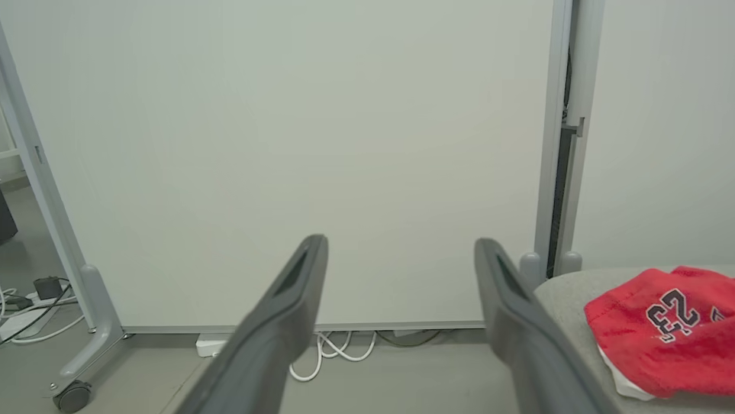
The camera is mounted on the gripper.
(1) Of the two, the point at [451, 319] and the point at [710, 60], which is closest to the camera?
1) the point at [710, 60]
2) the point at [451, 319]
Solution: 1) the point at [710, 60]
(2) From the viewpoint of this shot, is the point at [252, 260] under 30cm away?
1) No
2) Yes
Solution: 1) No
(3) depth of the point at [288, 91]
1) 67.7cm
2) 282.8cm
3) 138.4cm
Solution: 1) 67.7cm
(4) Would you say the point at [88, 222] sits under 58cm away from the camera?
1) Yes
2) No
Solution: 2) No
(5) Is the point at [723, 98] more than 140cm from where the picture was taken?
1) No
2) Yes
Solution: 1) No
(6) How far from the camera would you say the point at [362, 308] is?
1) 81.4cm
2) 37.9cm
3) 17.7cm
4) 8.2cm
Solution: 1) 81.4cm
